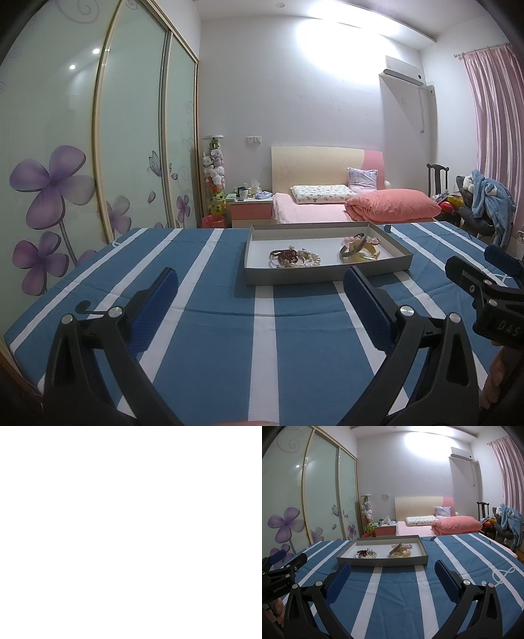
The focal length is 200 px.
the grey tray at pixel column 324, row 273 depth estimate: 0.31 metres
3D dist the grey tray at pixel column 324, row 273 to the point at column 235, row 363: 0.20 metres
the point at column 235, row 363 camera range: 0.17 metres
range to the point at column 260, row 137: 2.25 metres
